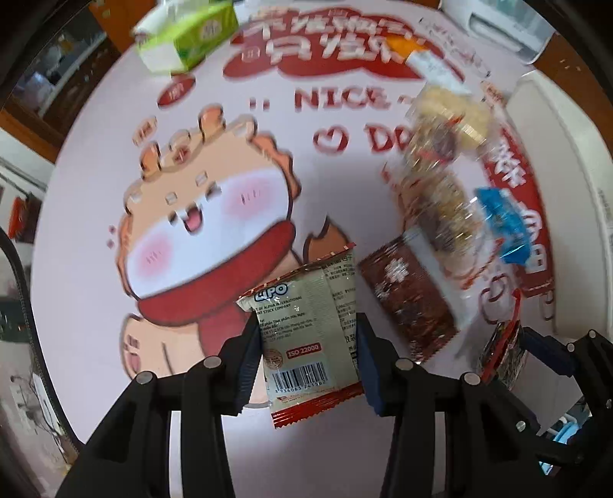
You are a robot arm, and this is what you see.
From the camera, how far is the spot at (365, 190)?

0.169 m

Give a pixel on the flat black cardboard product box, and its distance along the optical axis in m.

I don't see any flat black cardboard product box in this image.

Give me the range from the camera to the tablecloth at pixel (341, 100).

0.188 m

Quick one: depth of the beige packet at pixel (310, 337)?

0.107 m

